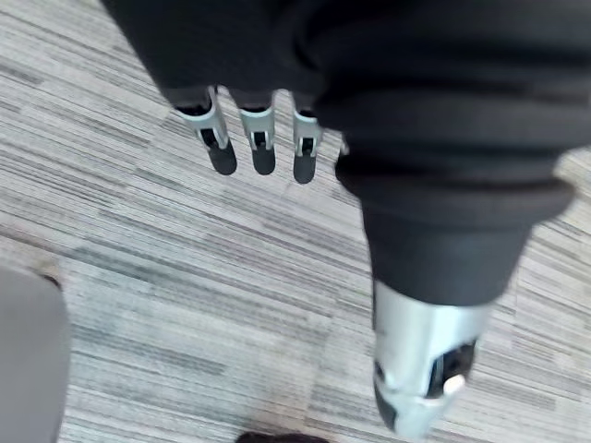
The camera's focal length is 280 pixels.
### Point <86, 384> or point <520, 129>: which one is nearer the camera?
It's point <520, 129>.

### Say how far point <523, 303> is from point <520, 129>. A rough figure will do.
84cm or so.

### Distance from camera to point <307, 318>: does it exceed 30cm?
Yes.

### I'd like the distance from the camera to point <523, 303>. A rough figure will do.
Maybe 73cm.

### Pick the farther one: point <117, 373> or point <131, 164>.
Point <131, 164>, by depth.

